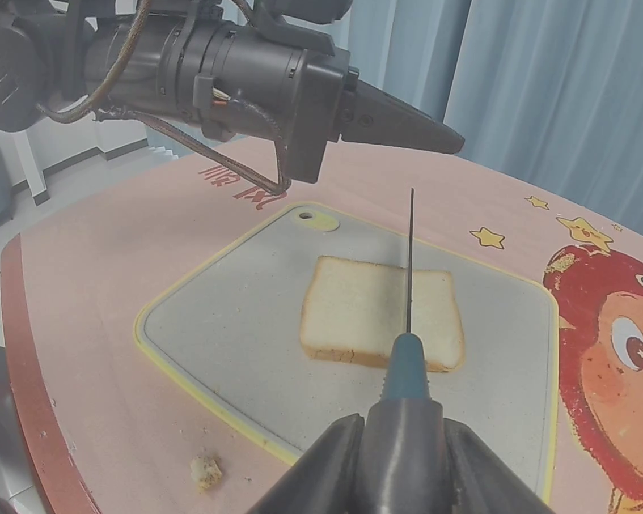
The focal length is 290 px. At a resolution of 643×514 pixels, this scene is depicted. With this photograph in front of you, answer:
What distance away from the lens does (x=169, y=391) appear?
15.0cm

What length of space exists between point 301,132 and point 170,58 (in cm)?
8.1

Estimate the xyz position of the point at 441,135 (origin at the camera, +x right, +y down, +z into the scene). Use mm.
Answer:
(65, -70, 151)

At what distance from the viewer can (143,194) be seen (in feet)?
1.111

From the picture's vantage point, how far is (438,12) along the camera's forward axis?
68.6cm

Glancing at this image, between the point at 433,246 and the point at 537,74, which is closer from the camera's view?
the point at 433,246

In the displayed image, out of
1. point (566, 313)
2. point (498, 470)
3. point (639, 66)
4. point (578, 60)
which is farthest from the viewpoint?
point (578, 60)

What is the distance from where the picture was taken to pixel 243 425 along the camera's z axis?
0.134m

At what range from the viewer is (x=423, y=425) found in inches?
2.41

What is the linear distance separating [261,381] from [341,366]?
0.044 m

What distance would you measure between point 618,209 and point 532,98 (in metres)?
0.431

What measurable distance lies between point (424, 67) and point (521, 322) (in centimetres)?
92.0

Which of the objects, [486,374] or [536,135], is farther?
[536,135]

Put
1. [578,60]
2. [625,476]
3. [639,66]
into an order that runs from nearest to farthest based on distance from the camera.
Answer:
[625,476], [639,66], [578,60]

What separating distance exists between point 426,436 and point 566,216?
1.308ft

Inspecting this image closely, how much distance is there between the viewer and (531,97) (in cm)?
64.5

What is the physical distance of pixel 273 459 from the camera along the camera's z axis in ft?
0.400

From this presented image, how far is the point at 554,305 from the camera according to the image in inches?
7.09

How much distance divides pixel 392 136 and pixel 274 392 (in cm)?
15.2

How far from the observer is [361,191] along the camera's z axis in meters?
0.331

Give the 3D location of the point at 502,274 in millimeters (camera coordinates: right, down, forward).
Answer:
(148, 14, 213)

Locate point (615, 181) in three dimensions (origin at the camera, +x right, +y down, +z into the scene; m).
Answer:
(0.828, -0.242, 0.565)

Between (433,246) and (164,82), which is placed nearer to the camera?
(164,82)
